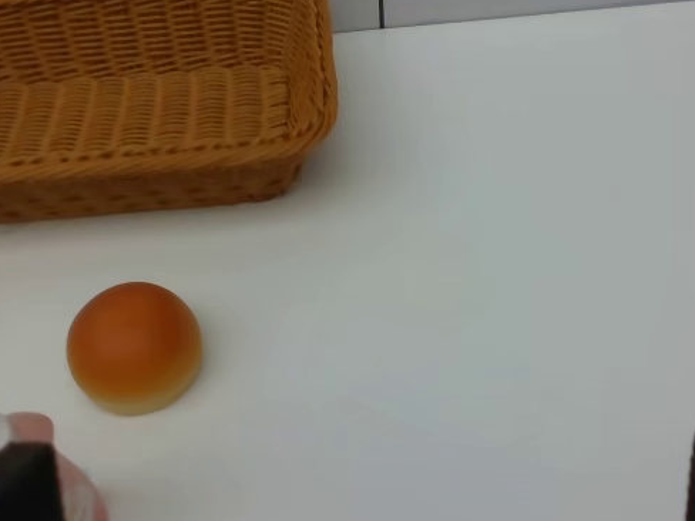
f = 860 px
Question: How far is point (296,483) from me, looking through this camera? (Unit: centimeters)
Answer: 41.6 cm

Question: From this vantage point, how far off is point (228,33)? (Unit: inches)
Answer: 25.1 in

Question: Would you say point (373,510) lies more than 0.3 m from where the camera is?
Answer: yes

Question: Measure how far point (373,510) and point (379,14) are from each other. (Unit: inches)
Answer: 16.6 in

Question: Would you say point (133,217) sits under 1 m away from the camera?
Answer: yes

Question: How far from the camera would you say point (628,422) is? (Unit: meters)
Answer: 0.428 m

